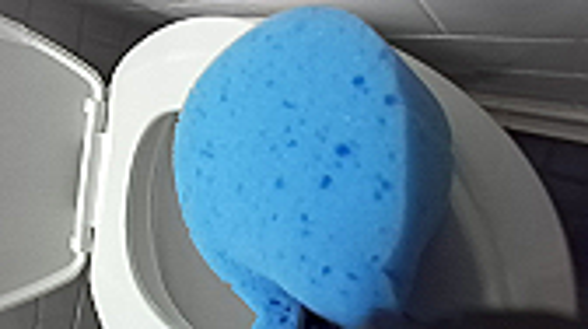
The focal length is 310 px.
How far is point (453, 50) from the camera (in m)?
0.26
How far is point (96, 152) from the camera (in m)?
0.40
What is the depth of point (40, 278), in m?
0.40
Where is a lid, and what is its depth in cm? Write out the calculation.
Position in the image: (50, 89)
Edge pixels: (50, 43), (50, 288)
Size in pixels = 288 − 43 = 245 px
Actual size ≈ 31.0 cm
Depth = focal length × actual size / size in pixels = 310 × 31.0 / 245 = 39.2 cm
